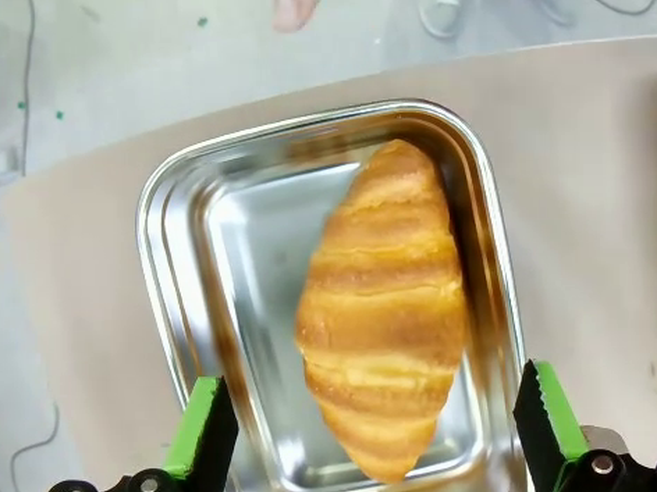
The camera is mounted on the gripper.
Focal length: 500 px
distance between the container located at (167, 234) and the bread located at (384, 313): 9 centimetres.
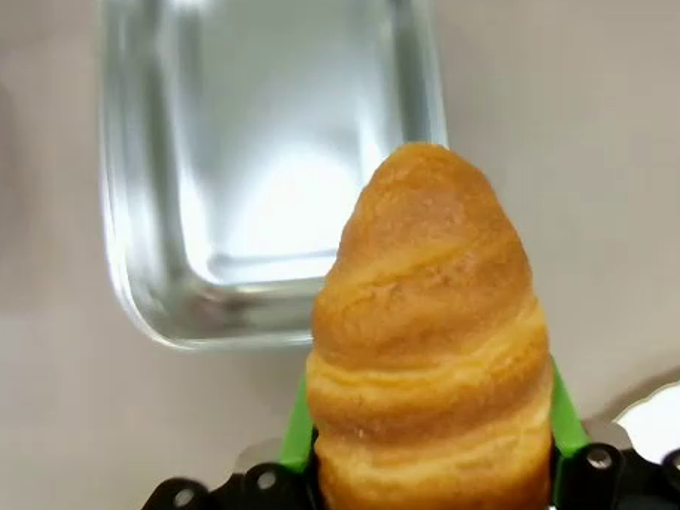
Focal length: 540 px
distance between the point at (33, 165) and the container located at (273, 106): 13 centimetres.
